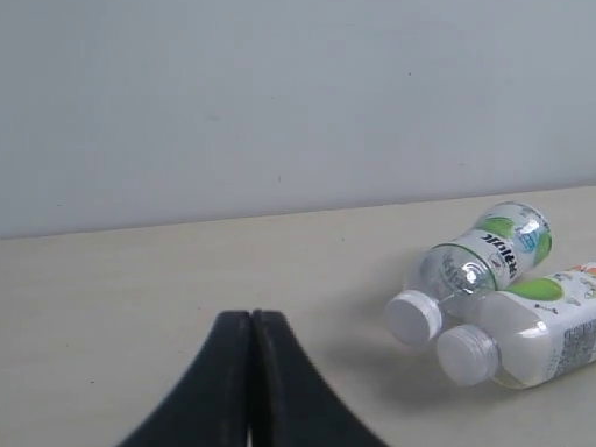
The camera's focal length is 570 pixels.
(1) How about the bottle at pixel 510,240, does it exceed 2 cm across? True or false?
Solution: True.
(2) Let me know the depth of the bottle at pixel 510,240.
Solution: 49 cm.
